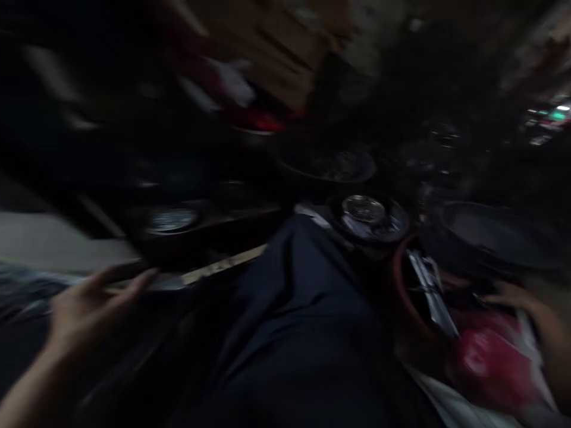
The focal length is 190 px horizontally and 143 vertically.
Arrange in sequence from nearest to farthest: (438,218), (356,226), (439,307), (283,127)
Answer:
(439,307)
(438,218)
(356,226)
(283,127)

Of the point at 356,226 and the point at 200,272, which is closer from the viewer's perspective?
the point at 356,226

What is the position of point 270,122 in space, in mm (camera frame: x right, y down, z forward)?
(-57, -533, 880)

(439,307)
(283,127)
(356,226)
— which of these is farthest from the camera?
(283,127)

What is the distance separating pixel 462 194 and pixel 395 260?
0.753m

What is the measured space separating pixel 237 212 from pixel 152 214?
27.6 centimetres

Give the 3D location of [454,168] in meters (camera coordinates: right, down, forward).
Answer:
(0.996, -0.367, 0.880)

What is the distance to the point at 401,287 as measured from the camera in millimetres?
533

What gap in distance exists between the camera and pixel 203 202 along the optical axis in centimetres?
91.0

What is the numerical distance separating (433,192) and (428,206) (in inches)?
5.17

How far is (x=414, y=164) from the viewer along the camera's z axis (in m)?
0.962

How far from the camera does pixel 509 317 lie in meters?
0.354

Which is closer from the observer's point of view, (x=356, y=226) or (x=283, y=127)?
(x=356, y=226)

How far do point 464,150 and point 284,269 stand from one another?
138.3 centimetres

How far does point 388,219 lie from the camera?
0.779 m

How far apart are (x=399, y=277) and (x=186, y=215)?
86.6 centimetres

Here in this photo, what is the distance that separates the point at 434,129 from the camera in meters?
1.013

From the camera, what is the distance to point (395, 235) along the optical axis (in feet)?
2.372

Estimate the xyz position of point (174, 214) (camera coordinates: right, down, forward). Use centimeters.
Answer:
(-40.8, 0.5, 90.3)

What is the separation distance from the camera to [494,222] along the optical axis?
642mm

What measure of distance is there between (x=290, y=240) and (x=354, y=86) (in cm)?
183.5

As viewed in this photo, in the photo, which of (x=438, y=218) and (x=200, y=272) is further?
(x=200, y=272)

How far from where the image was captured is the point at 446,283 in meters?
0.524
